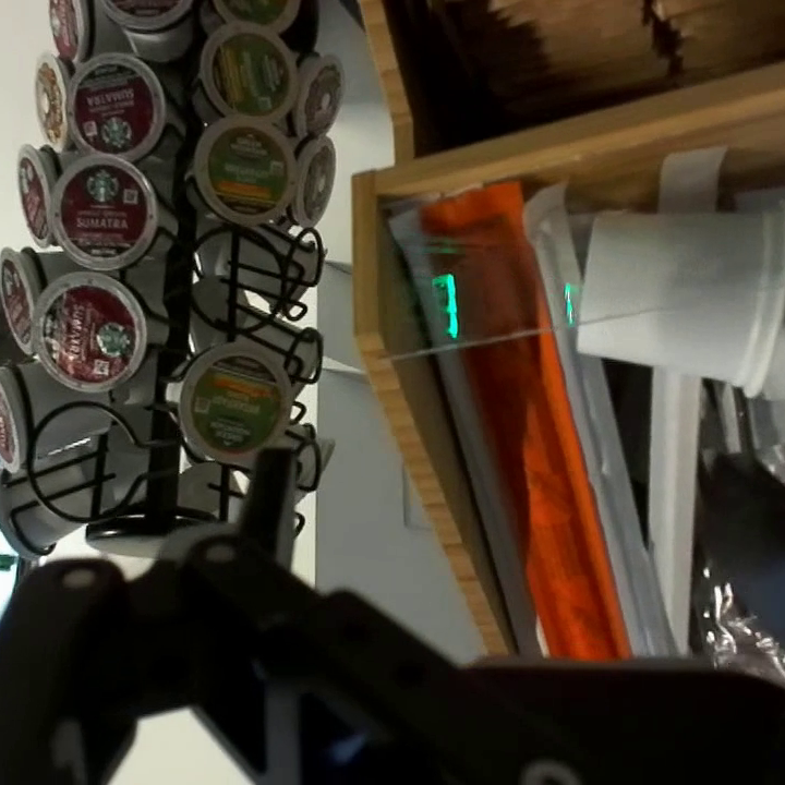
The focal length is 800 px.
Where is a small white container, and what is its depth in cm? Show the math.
Location: (685, 292)
Endpoints: (671, 368), (699, 214)
Size in the image = √((699 − 671)² + (368 − 214)²) = 157 px
Physical size ≈ 3.8 cm
Distance from the camera = focal length × physical size ÷ size in the image = 800 × 3.8 ÷ 157 = 19.4 cm
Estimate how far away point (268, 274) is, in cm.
40.0
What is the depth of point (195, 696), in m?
0.117
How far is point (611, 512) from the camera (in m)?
0.257
